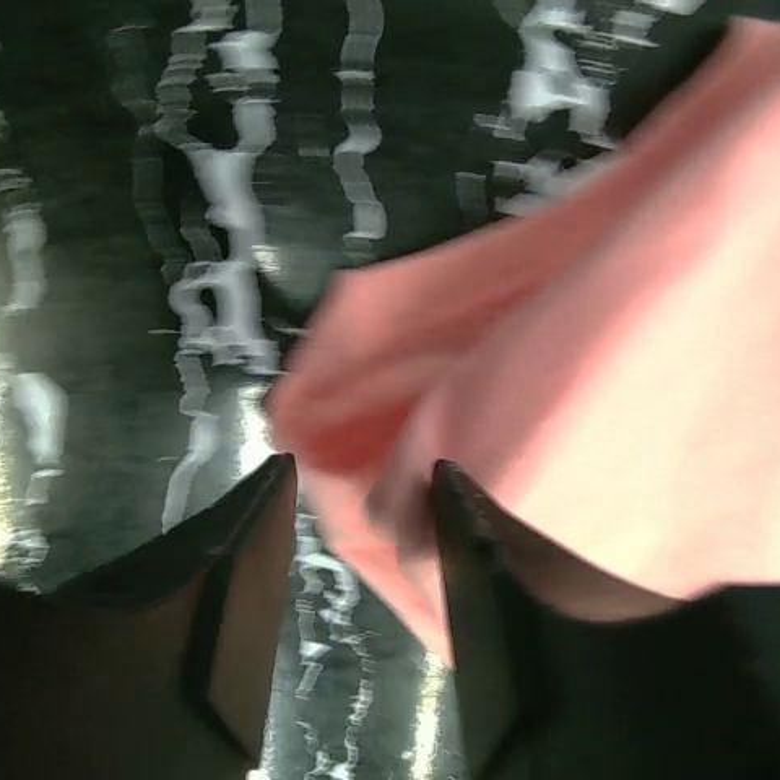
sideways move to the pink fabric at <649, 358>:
85 mm right
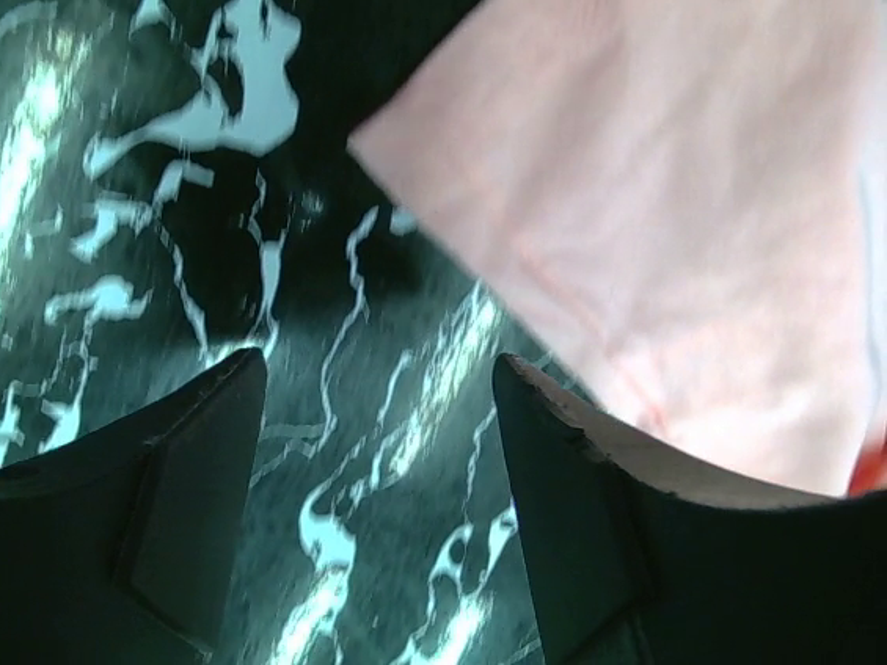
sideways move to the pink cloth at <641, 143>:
73 mm right
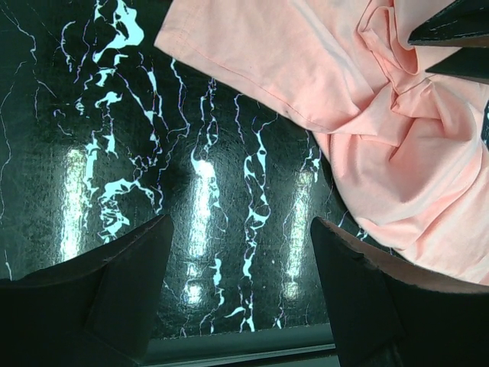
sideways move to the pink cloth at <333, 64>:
96 mm right
